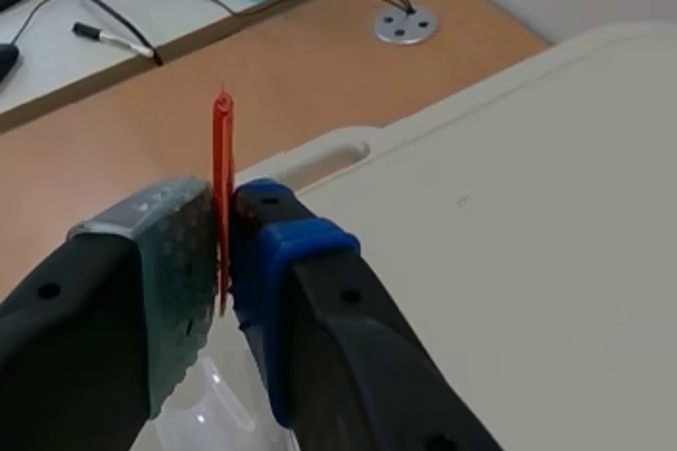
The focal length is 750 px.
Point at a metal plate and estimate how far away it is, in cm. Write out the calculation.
Pixel: (401, 27)
Opposite edges: (374, 25), (438, 25)
Size in pixels = 438 - 374 = 64 px
Real size ≈ 7.3 cm
Depth = focal length * real size / size in pixels = 750 * 7.3 / 64 = 85.5 cm
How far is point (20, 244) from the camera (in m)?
0.732
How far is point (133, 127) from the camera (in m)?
0.827
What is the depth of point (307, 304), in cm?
9.2
